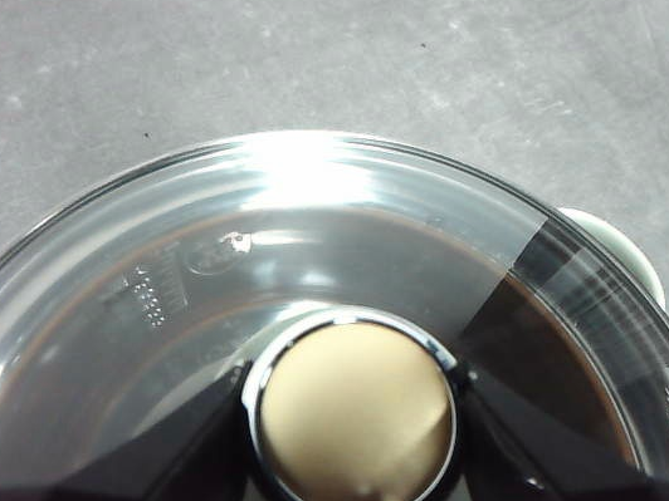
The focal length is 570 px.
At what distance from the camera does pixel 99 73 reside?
40.5 centimetres

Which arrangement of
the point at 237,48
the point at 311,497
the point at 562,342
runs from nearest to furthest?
the point at 311,497
the point at 562,342
the point at 237,48

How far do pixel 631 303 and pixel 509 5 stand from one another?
1.286ft

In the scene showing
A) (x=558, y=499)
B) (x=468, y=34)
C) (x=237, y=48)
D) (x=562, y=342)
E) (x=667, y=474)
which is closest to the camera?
(x=558, y=499)

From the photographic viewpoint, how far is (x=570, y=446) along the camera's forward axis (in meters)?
0.088

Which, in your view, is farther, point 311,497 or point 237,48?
point 237,48

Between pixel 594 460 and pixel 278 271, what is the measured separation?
0.135 meters

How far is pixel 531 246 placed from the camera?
19.6cm

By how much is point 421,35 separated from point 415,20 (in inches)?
0.70

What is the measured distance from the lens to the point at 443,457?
109mm

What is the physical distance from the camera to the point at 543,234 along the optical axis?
7.71 inches

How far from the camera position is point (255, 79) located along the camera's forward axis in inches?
16.49

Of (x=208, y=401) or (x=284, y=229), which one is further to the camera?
(x=284, y=229)

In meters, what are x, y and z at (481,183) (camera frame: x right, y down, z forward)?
(0.052, -0.024, 0.203)

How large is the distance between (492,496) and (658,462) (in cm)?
8.9

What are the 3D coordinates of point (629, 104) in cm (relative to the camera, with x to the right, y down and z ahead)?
(23.3, -11.5, 45.0)

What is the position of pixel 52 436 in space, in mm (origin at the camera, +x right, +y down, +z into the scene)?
(-87, 57, 178)

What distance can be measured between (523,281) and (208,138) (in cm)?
25.8

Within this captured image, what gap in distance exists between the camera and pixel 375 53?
0.447 meters

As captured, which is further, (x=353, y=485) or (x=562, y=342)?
(x=562, y=342)

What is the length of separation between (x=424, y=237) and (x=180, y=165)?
8.8 centimetres

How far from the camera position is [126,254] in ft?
0.621

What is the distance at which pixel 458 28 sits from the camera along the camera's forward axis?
47.3cm
